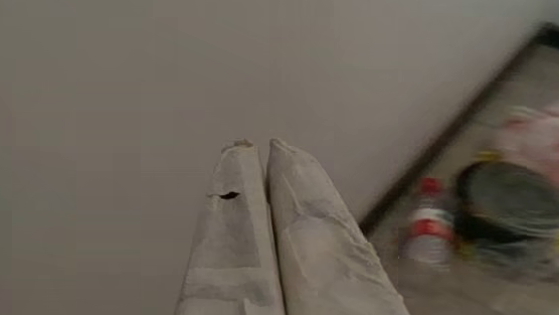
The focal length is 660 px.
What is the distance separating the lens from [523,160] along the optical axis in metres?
1.202

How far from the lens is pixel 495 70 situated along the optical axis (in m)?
1.365

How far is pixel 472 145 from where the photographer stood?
1.262 m

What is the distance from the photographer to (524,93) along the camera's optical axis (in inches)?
55.17

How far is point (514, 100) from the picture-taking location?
1.381 meters

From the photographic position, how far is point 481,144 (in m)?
1.264

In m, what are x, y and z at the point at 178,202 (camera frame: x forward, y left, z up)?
(0.586, 0.093, -0.041)

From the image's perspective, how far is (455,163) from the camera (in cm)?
121.6

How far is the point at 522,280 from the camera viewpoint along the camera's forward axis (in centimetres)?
101.4

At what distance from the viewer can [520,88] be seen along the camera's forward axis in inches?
55.66
